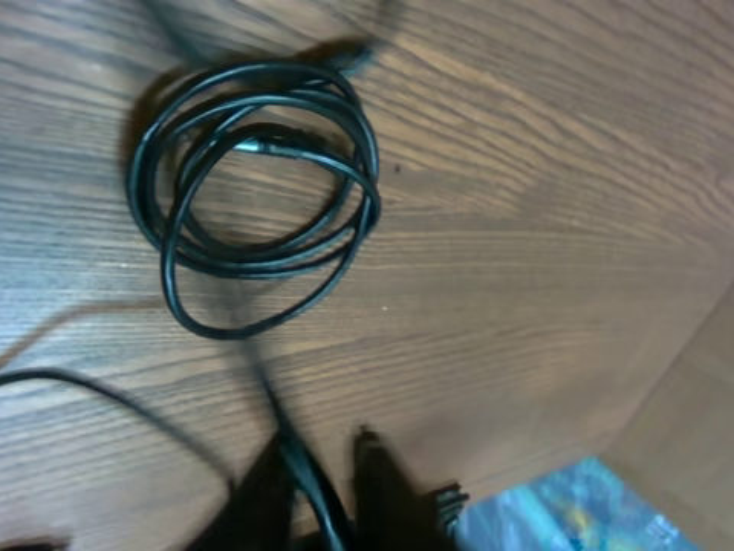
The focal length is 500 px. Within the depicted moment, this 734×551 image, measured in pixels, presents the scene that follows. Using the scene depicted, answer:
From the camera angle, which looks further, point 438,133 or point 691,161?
point 691,161

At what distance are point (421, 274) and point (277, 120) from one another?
143 millimetres

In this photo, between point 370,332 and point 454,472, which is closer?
point 370,332

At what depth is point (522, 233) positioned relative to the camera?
1.141 ft

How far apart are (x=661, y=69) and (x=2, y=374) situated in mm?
409

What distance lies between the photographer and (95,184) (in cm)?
17.3

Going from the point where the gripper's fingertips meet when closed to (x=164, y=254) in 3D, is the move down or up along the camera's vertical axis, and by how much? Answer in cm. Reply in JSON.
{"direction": "up", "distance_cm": 4.2}

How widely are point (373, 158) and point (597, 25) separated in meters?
0.159

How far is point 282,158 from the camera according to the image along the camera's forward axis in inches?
8.35

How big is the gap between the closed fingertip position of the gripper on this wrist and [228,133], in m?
0.133

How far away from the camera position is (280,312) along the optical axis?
0.829ft

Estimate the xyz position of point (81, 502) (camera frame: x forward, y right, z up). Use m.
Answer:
(0.249, -0.150, -0.120)

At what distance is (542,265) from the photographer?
0.386 metres

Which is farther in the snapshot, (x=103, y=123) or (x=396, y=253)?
(x=396, y=253)

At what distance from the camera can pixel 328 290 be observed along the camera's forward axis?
0.251 m

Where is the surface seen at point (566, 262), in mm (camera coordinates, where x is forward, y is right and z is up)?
(405, 157, 10)

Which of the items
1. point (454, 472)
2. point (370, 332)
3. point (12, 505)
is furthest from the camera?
point (454, 472)

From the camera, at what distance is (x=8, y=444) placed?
0.207 meters

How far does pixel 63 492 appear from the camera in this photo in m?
0.239

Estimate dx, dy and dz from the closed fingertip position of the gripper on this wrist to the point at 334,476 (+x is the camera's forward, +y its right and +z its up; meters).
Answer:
(0.286, -0.018, -0.121)

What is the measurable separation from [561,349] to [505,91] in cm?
30.8

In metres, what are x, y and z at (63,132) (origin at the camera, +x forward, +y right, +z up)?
(0.159, -0.102, 0.048)

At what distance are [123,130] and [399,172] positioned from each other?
134 mm

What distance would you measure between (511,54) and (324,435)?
261 millimetres

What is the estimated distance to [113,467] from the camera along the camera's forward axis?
0.819ft

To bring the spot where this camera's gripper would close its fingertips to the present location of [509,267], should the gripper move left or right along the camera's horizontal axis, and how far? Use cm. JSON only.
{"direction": "right", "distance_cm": 10.9}

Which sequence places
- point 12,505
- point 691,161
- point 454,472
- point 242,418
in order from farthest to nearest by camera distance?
point 454,472
point 691,161
point 242,418
point 12,505
